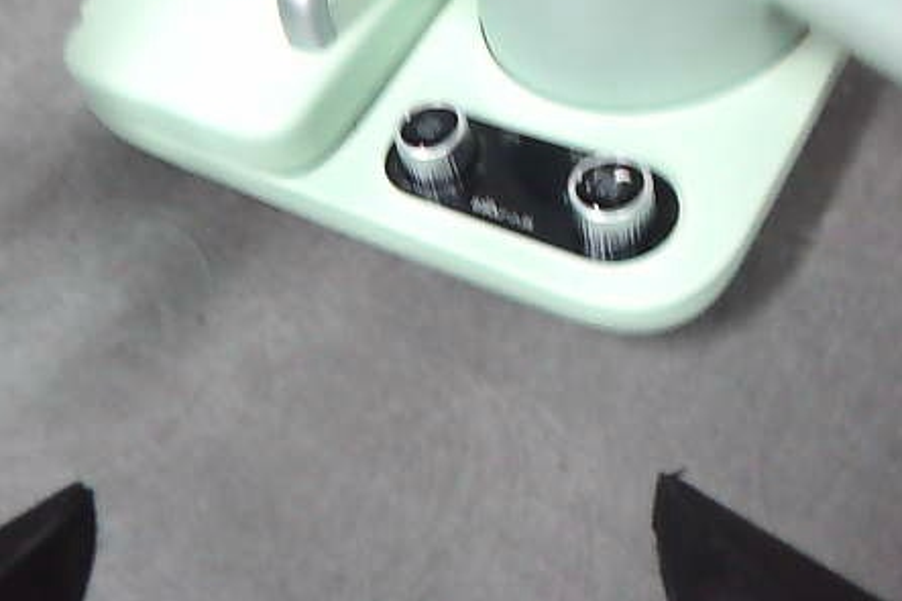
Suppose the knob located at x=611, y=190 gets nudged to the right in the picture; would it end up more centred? no
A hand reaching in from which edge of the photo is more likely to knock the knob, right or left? right
